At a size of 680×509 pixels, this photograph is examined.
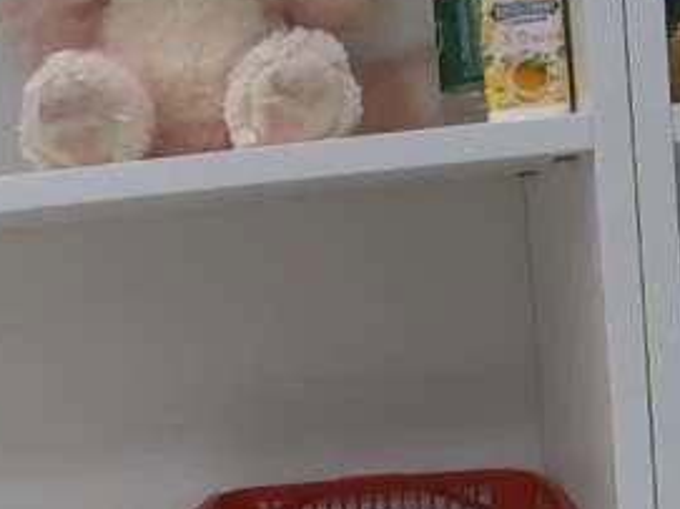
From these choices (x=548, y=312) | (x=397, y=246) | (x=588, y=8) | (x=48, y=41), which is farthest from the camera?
(x=397, y=246)

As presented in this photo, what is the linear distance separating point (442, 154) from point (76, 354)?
0.38 metres

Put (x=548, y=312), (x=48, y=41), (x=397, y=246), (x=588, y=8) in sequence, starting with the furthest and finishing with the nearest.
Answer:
(x=397, y=246), (x=548, y=312), (x=48, y=41), (x=588, y=8)

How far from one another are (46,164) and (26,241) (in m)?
0.23

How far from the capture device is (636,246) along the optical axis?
1.612 feet

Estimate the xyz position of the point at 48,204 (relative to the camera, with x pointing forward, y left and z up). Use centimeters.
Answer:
(50.0, 14.9, 2.5)

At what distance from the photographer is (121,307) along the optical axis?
2.425ft

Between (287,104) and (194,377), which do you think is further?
(194,377)

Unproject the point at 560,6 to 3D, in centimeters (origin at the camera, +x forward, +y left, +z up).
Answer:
(52.0, -11.2, 12.5)

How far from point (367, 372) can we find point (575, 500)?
187 mm

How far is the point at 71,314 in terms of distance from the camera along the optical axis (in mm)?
741

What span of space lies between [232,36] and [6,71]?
237mm

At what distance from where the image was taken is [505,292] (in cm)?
73.0

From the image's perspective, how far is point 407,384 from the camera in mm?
734

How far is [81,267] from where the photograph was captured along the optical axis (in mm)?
739

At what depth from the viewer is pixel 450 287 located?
73.1cm

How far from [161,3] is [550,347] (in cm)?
33.3

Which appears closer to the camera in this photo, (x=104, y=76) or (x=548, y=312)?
(x=104, y=76)

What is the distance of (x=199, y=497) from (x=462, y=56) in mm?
383

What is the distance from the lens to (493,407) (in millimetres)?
733

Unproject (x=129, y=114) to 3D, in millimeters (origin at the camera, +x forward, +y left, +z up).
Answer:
(523, 112, 73)

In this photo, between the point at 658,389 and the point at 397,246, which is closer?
the point at 658,389

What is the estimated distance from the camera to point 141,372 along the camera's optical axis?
740 millimetres
